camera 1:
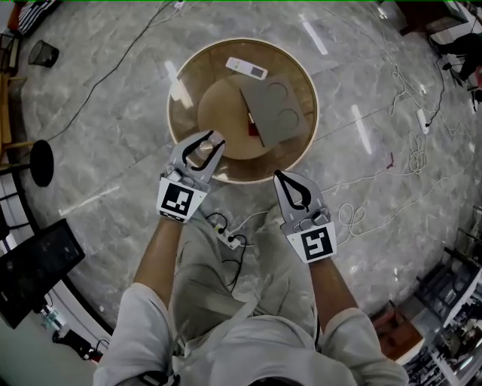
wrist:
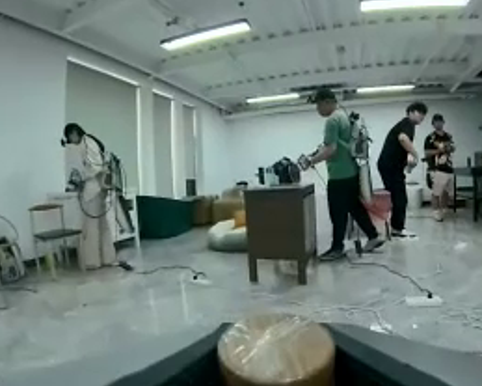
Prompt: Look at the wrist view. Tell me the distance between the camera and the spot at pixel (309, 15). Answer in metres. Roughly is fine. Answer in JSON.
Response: {"estimate_m": 3.2}

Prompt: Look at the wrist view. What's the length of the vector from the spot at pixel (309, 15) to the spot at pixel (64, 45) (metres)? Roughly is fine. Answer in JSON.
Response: {"estimate_m": 3.2}

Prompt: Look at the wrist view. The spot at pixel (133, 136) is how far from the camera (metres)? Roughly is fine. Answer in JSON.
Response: {"estimate_m": 4.5}

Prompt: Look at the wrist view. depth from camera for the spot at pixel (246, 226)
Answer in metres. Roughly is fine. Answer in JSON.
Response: {"estimate_m": 2.2}

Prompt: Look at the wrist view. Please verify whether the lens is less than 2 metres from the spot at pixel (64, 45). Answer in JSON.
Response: {"estimate": false}

